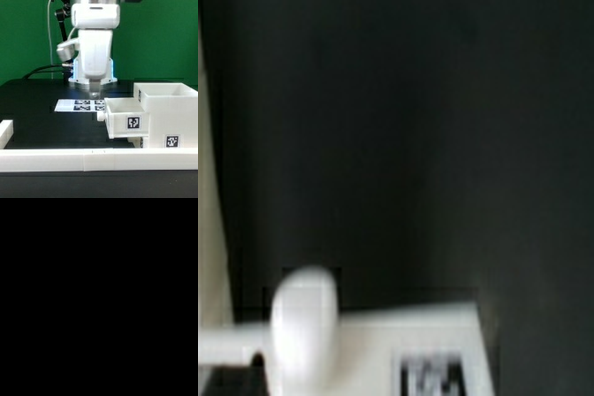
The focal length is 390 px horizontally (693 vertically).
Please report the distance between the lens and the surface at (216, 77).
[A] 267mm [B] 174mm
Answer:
[B]
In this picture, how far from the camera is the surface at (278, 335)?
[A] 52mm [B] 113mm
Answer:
[B]
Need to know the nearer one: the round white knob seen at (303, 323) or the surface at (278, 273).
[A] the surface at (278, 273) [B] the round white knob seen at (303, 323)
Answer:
[B]
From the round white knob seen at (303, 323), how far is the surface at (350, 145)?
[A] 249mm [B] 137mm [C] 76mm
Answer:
[C]
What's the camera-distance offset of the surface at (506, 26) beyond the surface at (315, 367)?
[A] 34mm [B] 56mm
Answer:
[B]
